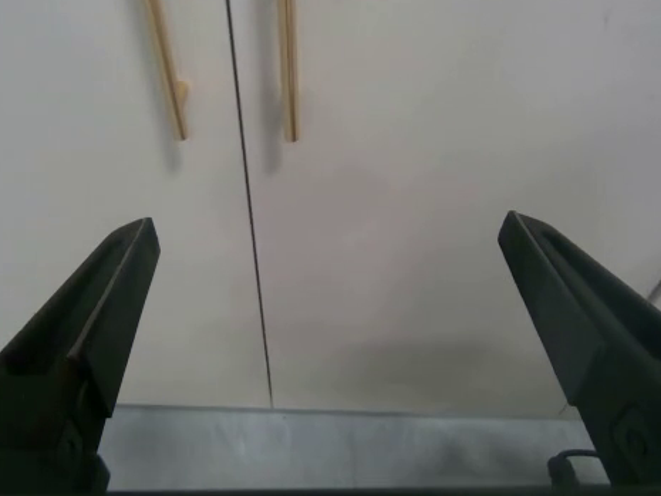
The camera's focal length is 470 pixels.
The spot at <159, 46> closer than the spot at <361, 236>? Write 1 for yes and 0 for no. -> 1
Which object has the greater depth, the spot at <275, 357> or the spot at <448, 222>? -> the spot at <275, 357>
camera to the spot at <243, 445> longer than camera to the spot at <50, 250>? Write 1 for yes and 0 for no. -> 1
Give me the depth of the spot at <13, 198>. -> 385 millimetres
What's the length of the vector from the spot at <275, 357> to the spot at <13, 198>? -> 344 millimetres
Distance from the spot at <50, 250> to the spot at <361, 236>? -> 305 millimetres
